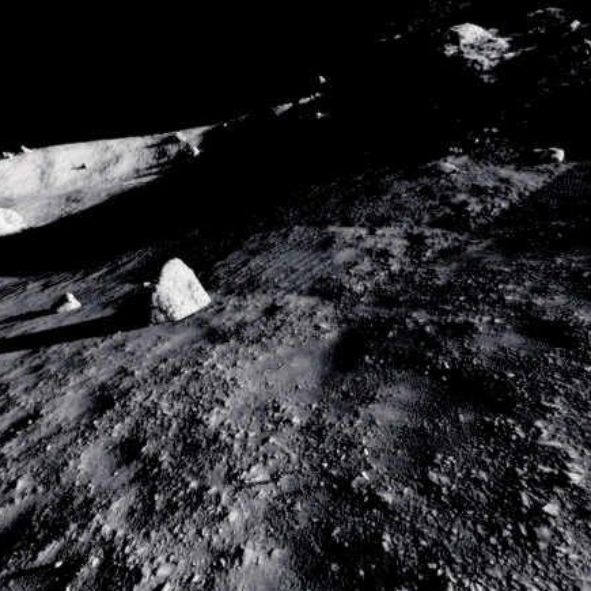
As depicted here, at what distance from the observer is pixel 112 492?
10.8 ft

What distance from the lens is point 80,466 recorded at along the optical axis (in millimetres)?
3715

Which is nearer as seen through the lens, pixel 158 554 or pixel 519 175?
pixel 158 554

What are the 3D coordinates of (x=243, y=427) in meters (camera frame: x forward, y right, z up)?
(3.97, -0.50, -1.26)

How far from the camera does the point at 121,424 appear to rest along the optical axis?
172 inches

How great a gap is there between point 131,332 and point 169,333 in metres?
1.10

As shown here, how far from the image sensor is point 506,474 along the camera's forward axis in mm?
2751

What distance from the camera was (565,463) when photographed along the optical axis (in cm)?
273

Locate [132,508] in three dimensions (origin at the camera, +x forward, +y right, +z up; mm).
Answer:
(3074, -1265, -1656)

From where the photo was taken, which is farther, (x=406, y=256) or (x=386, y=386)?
(x=406, y=256)

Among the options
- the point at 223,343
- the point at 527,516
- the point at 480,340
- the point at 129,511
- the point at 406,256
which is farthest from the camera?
the point at 406,256

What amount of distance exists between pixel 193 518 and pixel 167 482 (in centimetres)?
53

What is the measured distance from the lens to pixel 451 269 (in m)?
7.27

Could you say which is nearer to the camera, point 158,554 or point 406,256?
point 158,554

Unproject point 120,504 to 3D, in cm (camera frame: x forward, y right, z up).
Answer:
(314, -139, -166)

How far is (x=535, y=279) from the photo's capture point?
19.1ft

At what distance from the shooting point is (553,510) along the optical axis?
2.42m

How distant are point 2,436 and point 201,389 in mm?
2428

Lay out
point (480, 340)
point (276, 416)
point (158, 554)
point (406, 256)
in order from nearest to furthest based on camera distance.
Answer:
1. point (158, 554)
2. point (276, 416)
3. point (480, 340)
4. point (406, 256)

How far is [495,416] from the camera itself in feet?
11.0

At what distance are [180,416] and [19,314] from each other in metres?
11.1

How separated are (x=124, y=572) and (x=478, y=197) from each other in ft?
37.0

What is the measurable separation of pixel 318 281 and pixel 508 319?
13.2 feet
